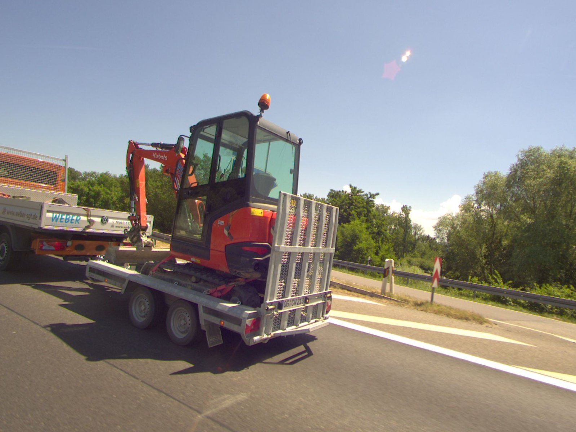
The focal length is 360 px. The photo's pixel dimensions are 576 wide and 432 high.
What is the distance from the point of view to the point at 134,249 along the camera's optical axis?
691cm

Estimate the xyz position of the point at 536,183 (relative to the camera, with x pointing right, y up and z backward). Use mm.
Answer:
(21066, 2625, -29345)

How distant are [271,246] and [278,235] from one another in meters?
0.13

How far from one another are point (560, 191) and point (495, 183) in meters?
5.33

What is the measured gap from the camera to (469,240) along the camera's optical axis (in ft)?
113

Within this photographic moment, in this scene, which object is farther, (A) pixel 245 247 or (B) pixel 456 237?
(B) pixel 456 237

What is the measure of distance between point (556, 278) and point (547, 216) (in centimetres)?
790

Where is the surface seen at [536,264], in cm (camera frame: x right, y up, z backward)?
(2039, -386, -2835)

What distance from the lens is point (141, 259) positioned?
651cm

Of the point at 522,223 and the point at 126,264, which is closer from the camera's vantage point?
the point at 126,264

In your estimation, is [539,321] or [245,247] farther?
[539,321]

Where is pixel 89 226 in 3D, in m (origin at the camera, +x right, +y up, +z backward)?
(-2.97, -0.16, -5.44)

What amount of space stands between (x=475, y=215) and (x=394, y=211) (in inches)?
1304

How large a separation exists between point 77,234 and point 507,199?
37.1 metres

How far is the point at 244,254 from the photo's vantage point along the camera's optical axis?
4.13 meters

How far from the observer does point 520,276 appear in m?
35.1

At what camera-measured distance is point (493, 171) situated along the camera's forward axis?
39.3 metres

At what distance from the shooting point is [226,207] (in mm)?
5238

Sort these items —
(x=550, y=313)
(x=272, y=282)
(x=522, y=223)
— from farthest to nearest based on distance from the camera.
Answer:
(x=522, y=223)
(x=550, y=313)
(x=272, y=282)

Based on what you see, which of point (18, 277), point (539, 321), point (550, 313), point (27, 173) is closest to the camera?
point (18, 277)

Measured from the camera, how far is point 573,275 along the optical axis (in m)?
30.2

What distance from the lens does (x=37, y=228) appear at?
19.7ft

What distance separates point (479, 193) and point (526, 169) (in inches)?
271
